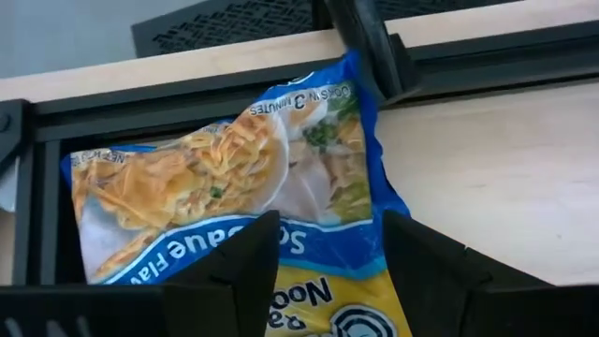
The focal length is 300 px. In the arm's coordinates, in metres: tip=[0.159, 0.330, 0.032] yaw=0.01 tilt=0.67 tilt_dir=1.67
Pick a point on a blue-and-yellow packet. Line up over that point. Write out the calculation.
Blue-and-yellow packet: at (239, 201)
Where the gripper would land: (330, 224)
Gap right in the image ≈ -0.031 m
Gap up in the image ≈ 0.007 m
Image right, in the arm's axes = (cos(yaw), sin(yaw)) = (cos(0.01), sin(0.01)) = (1.000, 0.010)
Image up, in the arm's axes = (-sin(yaw), cos(yaw)) = (-0.010, 1.000)
Move = gap right * image right + gap up * image up = -0.031 * (1.000, 0.010) + 0.007 * (-0.010, 1.000) = (-0.031, 0.007) m
Target = tip + move = (0.159, 0.330) + (-0.031, 0.007) = (0.128, 0.337) m
Distance to move = sqrt((-0.031)^2 + 0.007^2) = 0.032 m
Lined up already (within 0.02 m)? 0.032 >= 0.02, so no
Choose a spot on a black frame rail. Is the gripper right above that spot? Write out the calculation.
Black frame rail: at (440, 61)
Where the gripper would land: (330, 224)
Gap right in the image ≈ 0.051 m
Gap up in the image ≈ 0.071 m
Image right, in the arm's axes = (cos(yaw), sin(yaw)) = (cos(0.01), sin(0.01)) = (1.000, 0.010)
Image up, in the arm's axes = (-sin(yaw), cos(yaw)) = (-0.010, 1.000)
Move = gap right * image right + gap up * image up = 0.051 * (1.000, 0.010) + 0.071 * (-0.010, 1.000) = (0.050, 0.072) m
Target = tip + move = (0.159, 0.330) + (0.050, 0.072) = (0.209, 0.402) m
Distance to move = sqrt(0.050^2 + 0.072^2) = 0.088 m
Lined up (within 0.02 m)? 0.088 >= 0.02, so no
